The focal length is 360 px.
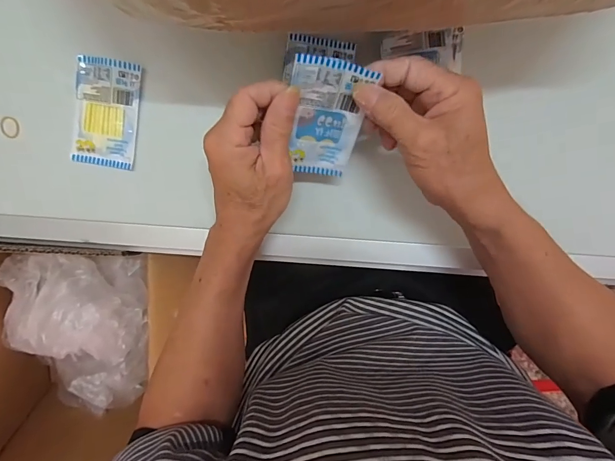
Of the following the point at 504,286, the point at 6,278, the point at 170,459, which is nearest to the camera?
the point at 170,459

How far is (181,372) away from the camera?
31.5cm

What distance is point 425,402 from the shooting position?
0.913 ft

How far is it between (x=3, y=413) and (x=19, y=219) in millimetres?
452

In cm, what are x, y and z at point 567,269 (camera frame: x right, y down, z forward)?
(21.2, 3.2, 29.5)

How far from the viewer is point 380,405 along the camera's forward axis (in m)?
0.278

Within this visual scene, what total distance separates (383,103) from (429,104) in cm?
3.5

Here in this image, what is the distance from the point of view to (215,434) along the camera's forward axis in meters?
0.320

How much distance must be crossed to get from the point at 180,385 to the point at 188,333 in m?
0.045

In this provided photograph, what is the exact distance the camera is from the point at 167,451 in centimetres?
27.8

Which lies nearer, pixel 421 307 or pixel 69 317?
pixel 421 307

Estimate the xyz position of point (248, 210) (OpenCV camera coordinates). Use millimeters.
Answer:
(-47, -16, 289)

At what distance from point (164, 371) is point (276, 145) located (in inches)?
8.78

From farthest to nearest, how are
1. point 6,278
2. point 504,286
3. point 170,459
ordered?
point 6,278 → point 504,286 → point 170,459

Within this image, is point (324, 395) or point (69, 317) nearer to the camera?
point (324, 395)

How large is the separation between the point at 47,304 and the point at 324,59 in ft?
1.877

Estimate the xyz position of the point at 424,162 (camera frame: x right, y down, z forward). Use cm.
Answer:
(8.3, -4.8, 25.7)

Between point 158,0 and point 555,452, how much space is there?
379 mm

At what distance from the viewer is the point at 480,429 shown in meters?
0.250

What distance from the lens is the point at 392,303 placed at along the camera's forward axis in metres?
0.400

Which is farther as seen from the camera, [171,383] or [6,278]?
[6,278]

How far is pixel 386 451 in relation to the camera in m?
0.232

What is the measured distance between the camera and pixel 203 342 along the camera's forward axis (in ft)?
1.039
